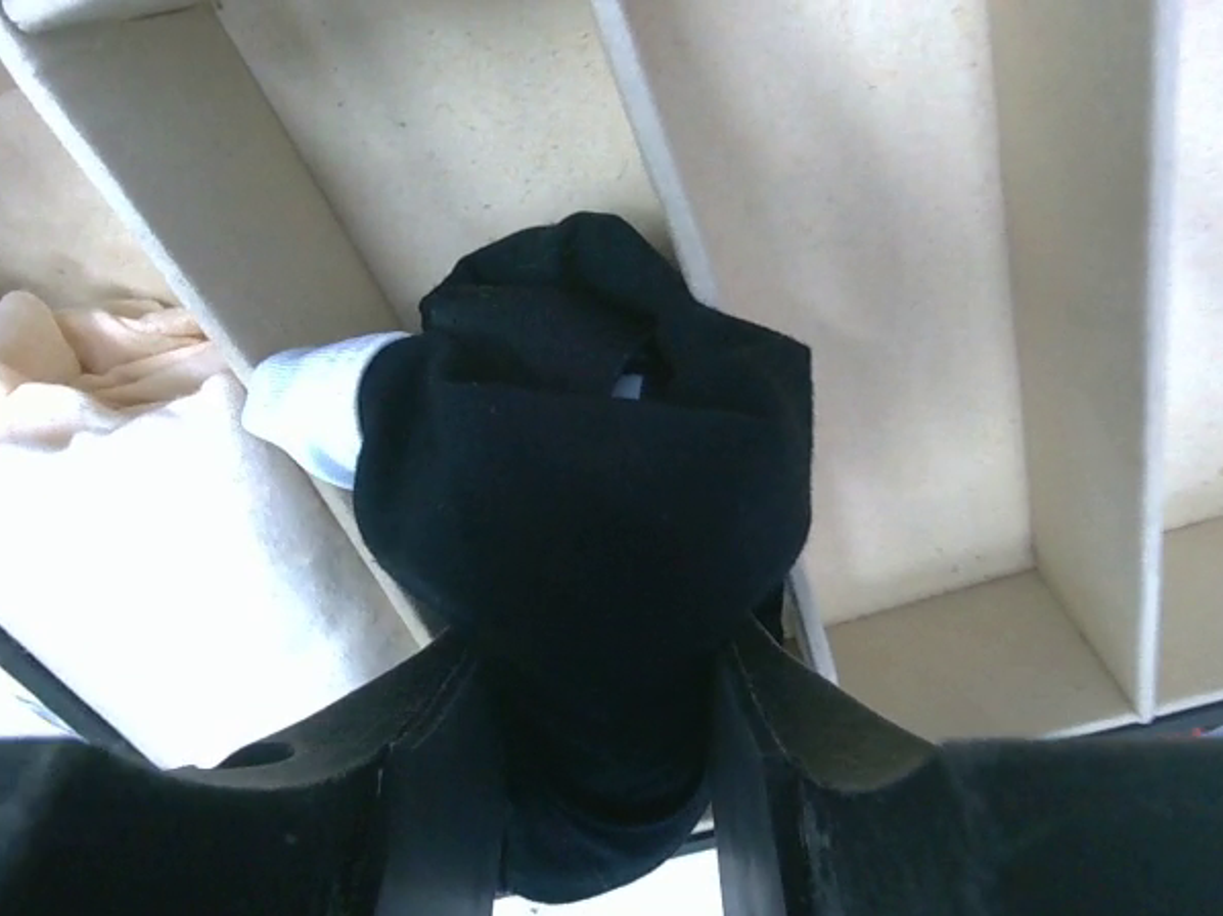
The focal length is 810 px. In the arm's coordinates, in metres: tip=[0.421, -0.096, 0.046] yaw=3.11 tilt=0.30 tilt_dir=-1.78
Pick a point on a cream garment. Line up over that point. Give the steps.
Cream garment: at (170, 563)
Where the gripper would land: (613, 601)
Offset right in the image ~ -0.061 m
Offset up in the image ~ 0.029 m
Image right, in the arm's axes = (cos(yaw), sin(yaw)) = (cos(3.11), sin(3.11)) = (-1.000, 0.032)
Image up, in the arm's axes = (-sin(yaw), cos(yaw)) = (-0.032, -1.000)
Move = offset right * image right + offset up * image up = -0.061 * (-1.000, 0.032) + 0.029 * (-0.032, -1.000) = (0.060, -0.031) m
Target = tip + move = (0.421, -0.096) + (0.060, -0.031) = (0.481, -0.127) m
Distance to move = sqrt(0.060**2 + (-0.031)**2) = 0.068 m
Already lined up (within 0.02 m)? 0.068 >= 0.02, so no
